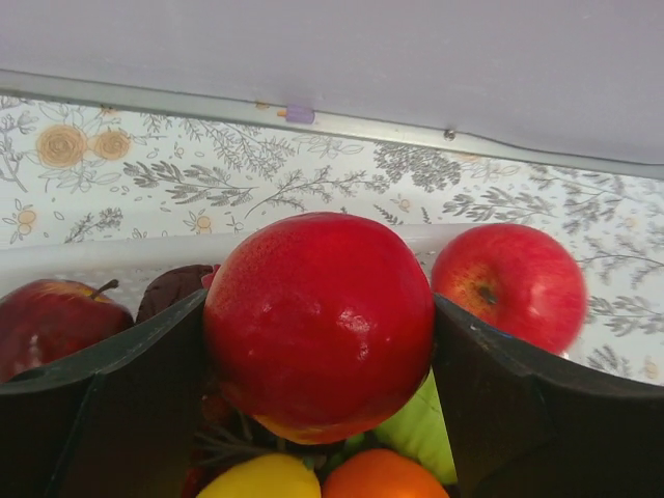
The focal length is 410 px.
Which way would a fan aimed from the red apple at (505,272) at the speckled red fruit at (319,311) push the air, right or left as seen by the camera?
Left

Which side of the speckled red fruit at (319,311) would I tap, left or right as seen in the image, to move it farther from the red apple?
Right

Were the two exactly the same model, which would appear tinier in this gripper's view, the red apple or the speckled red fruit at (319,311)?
The red apple

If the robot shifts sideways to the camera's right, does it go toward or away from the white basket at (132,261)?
Away from

